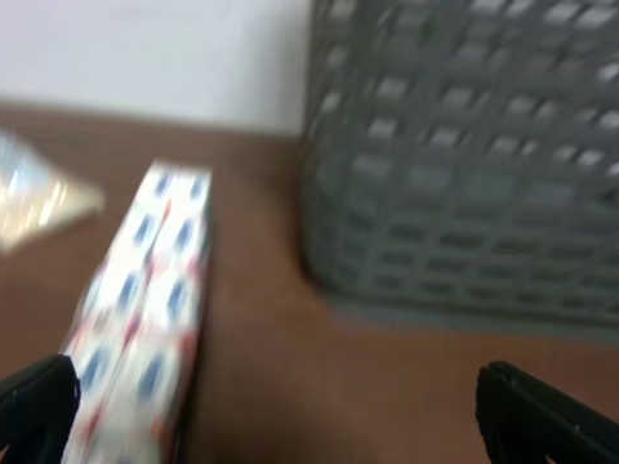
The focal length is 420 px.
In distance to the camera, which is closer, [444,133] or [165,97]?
[444,133]

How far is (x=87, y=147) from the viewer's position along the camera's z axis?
484 millimetres

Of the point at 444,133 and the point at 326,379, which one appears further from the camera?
the point at 326,379

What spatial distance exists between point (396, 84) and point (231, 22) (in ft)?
1.308

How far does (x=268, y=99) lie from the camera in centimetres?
58.5

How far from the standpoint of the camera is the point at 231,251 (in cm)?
37.5

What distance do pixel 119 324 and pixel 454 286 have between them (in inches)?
8.52

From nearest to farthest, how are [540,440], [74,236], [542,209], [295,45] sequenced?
[540,440] → [542,209] → [74,236] → [295,45]

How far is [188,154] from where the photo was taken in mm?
513

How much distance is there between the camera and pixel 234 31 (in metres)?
0.529

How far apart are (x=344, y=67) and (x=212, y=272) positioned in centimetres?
20.5

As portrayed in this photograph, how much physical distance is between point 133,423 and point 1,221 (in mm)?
266

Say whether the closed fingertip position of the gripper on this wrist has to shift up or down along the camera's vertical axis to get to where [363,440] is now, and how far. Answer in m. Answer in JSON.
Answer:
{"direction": "down", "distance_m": 0.092}

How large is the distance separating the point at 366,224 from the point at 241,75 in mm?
388

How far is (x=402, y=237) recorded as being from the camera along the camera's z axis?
26.5 centimetres

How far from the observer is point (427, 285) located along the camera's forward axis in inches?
11.68

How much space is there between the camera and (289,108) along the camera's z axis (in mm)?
594

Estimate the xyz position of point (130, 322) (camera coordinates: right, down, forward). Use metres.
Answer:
(-0.095, 0.048, 0.215)

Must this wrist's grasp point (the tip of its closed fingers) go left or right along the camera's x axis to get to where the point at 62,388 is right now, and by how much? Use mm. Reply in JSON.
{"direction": "left", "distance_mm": 45}

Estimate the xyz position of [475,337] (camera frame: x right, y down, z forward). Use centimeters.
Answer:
(13.0, 8.3, 34.1)

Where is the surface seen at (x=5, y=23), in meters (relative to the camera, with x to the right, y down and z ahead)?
(-0.392, -0.269, 0.507)

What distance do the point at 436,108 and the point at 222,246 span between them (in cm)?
23.3

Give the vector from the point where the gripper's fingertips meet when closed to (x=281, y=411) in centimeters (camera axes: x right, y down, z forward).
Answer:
(-0.9, 7.9, 16.6)

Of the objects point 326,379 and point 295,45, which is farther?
point 295,45

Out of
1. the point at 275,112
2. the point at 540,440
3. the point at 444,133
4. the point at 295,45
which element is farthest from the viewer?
the point at 275,112

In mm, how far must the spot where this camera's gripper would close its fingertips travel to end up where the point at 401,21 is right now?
164

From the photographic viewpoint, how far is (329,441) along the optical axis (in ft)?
0.823
